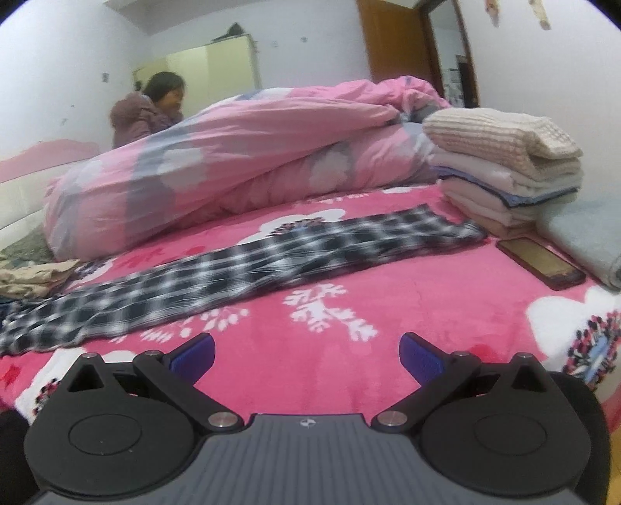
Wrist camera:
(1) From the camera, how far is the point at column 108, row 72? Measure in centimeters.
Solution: about 142.9 centimeters
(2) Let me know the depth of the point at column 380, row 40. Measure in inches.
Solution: about 71.2 inches
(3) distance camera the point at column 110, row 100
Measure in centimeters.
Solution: about 151.9 centimeters
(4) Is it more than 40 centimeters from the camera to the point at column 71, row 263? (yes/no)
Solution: yes
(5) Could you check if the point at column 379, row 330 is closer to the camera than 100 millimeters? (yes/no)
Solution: no
